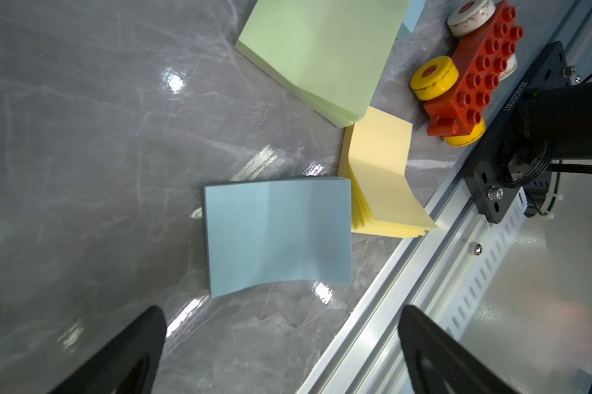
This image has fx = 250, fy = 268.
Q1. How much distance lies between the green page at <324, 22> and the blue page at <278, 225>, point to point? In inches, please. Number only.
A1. 4.3

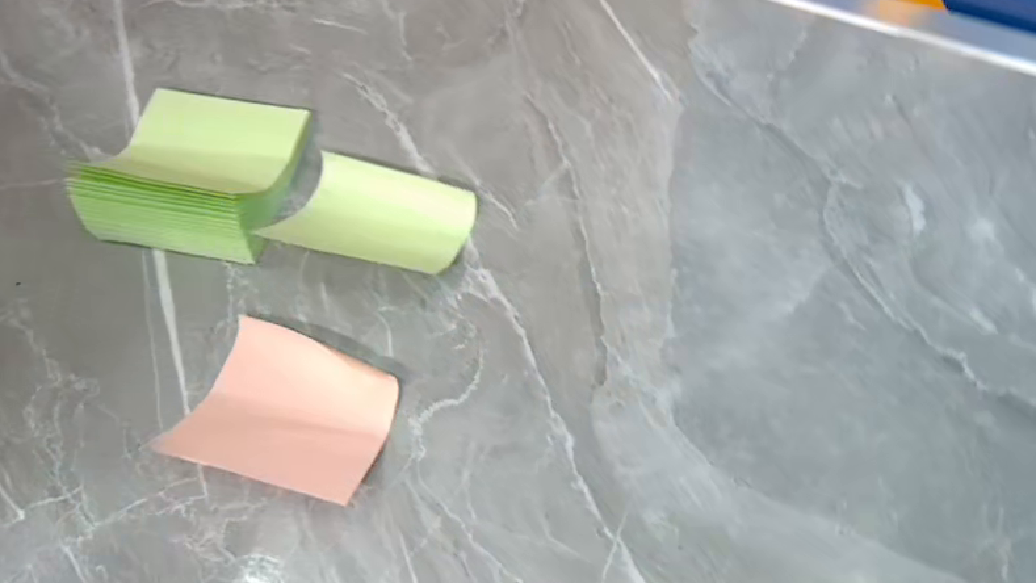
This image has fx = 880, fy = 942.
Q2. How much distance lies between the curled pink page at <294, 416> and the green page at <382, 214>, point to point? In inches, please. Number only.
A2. 3.6

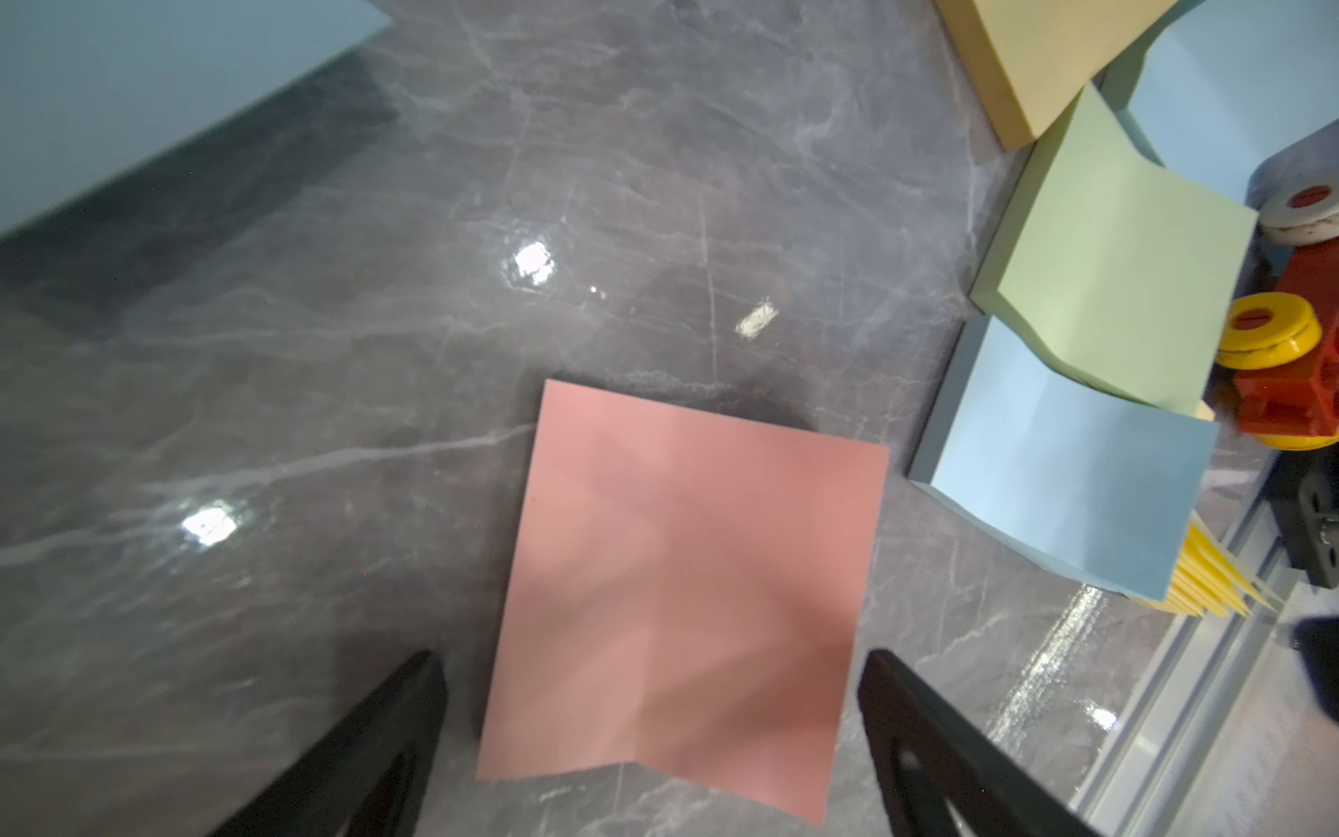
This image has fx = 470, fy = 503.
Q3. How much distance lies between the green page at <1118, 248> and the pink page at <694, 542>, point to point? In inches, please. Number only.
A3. 6.8

